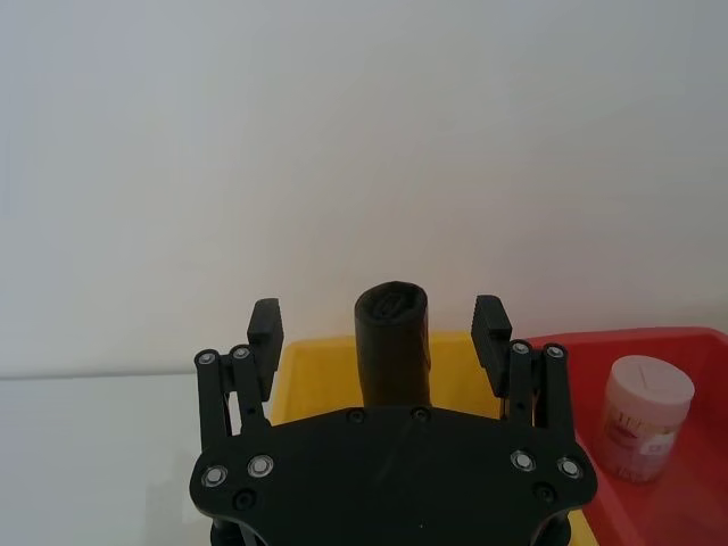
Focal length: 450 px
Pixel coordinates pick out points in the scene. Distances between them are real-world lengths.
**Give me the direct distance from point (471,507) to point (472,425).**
2.4 centimetres

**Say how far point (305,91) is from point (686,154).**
33.3 centimetres

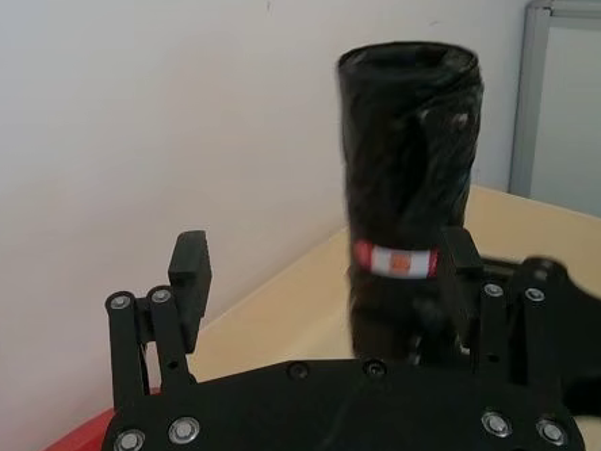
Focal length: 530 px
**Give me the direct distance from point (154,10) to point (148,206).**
13.5 centimetres

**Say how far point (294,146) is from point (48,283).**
23.8 centimetres

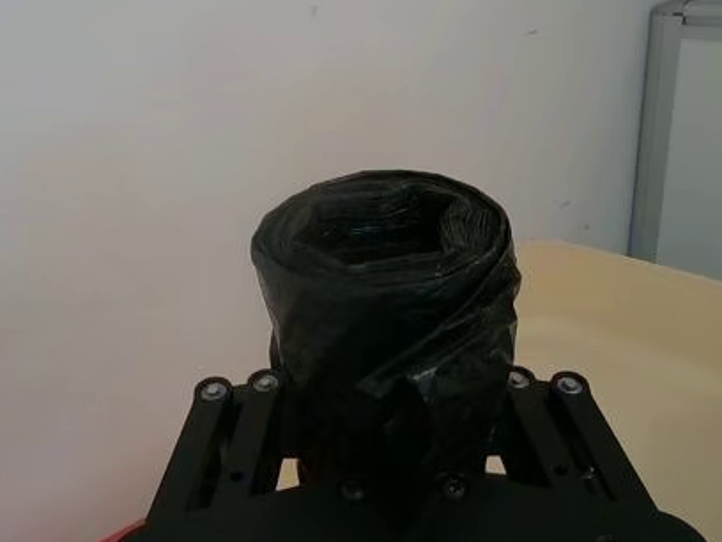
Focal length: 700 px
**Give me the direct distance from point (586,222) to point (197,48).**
55.5 centimetres

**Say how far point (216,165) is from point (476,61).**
26.1 centimetres

